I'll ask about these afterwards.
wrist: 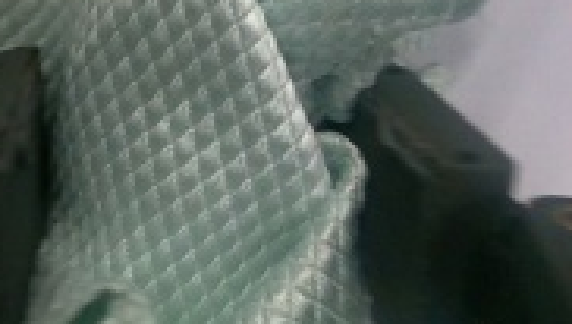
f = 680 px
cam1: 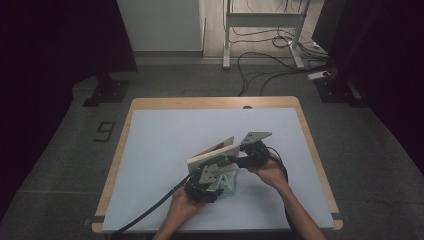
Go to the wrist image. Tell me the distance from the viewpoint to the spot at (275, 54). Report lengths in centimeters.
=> About 8.4cm.
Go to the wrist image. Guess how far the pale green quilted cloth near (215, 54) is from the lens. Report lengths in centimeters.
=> About 8.3cm.
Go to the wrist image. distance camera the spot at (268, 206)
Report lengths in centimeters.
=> About 8.8cm.
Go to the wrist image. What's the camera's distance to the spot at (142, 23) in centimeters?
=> About 8.3cm.
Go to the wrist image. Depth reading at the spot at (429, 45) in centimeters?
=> About 13.0cm.
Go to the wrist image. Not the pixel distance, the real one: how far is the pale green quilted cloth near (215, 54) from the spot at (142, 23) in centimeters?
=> About 1.0cm.
